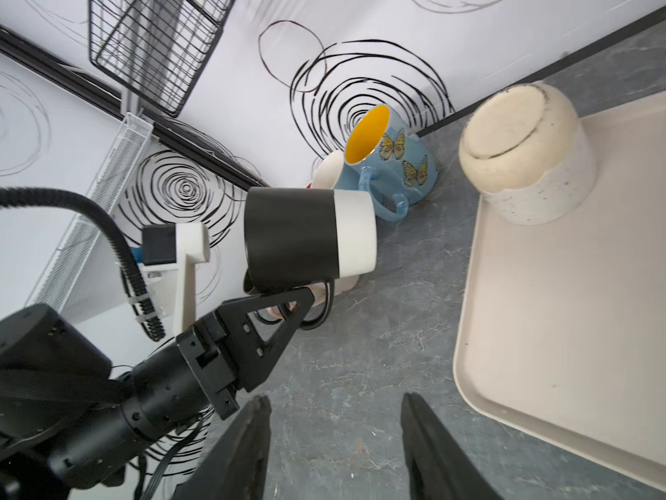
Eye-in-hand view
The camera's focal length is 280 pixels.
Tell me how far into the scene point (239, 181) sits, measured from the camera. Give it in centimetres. It's roughly 82.1 centimetres from the lens.
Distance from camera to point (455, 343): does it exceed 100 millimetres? Yes
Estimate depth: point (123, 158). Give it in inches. The depth is 23.8 inches.
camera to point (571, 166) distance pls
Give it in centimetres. Its depth is about 22.0 centimetres.
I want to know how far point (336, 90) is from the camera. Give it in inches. Estimated at 19.4 inches.
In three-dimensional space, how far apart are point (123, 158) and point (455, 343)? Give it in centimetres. They're about 71.7 centimetres apart.
